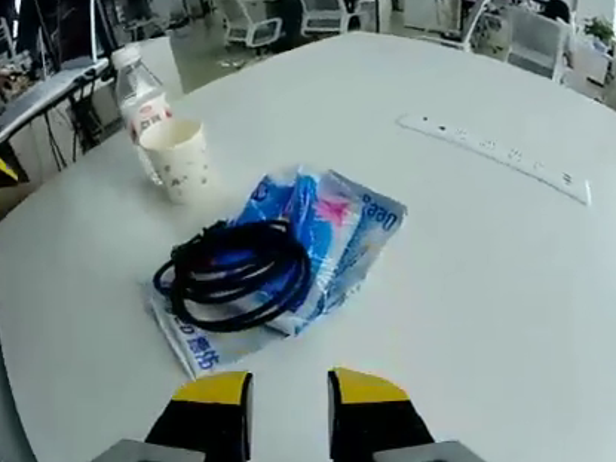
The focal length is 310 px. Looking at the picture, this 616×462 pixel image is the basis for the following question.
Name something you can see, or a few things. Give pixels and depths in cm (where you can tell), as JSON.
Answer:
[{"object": "coiled cable", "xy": [230, 274]}, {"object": "paper cup", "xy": [177, 159], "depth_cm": 27.9}, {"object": "blue packet", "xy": [331, 229], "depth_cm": 25.1}]

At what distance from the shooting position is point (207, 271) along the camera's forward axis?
0.23 metres

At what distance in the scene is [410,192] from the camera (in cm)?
31.3

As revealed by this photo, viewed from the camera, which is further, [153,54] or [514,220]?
[153,54]

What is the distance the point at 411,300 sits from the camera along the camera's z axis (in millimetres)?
227

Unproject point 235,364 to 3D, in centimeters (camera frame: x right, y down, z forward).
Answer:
(-5.0, 9.4, 20.2)

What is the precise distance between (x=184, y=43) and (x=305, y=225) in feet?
17.62

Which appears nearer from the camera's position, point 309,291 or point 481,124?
point 309,291

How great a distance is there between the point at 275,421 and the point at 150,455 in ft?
0.47

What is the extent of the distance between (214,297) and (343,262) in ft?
0.34

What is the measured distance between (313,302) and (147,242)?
190mm

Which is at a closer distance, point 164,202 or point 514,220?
point 514,220

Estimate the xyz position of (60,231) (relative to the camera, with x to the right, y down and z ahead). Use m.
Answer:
(-0.330, 0.000, 0.324)

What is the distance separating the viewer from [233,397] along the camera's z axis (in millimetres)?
82

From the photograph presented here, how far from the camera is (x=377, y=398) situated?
8.4 cm

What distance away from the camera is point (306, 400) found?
0.18 m

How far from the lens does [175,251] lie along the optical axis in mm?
250

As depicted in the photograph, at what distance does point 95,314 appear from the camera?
23.3cm
